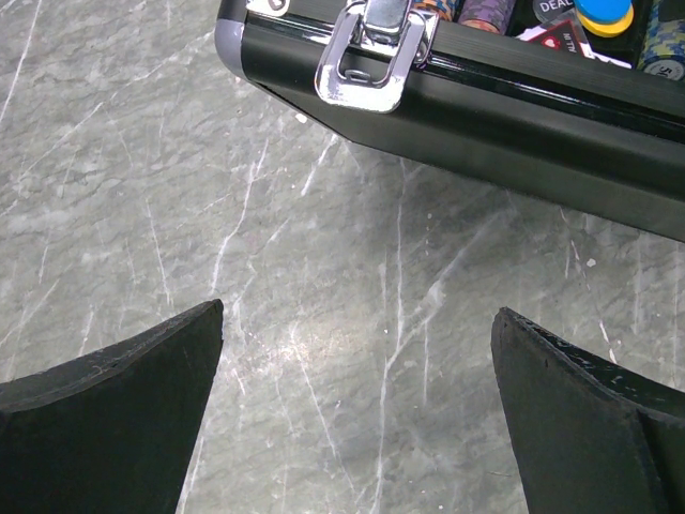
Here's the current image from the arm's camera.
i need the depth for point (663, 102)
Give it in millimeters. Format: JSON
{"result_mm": 126}
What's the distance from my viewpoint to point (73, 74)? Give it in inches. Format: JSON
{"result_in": 16.6}
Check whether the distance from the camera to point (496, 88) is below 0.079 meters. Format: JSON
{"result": false}
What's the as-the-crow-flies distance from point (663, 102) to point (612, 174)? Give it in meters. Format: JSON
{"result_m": 0.025}
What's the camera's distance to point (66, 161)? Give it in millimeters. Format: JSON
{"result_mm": 401}
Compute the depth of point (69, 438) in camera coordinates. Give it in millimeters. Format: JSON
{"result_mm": 78}
